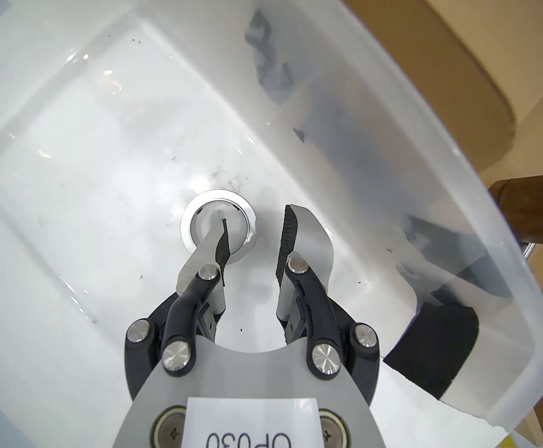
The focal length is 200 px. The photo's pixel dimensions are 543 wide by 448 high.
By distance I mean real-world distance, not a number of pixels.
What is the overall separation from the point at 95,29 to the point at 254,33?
0.14m

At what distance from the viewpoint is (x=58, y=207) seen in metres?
0.14

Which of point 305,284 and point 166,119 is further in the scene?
point 166,119

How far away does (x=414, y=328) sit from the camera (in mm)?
105

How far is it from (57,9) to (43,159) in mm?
114

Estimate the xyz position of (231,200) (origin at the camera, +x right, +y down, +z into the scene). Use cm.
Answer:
(-1.7, -1.3, 14.1)

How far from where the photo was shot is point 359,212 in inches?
4.38

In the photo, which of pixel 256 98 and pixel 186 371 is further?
pixel 256 98

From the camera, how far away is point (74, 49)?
0.444 feet

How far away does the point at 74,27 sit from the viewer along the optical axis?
0.13 m

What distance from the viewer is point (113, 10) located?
13.5cm

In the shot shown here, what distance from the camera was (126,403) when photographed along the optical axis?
0.490 ft

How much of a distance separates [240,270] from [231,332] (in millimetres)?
47

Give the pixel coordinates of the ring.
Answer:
(187,226)

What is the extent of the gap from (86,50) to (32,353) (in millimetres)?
225

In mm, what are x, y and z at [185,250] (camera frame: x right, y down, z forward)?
(-50, 21, 146)

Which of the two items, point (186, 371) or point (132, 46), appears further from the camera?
point (132, 46)

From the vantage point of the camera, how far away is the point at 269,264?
0.15 metres
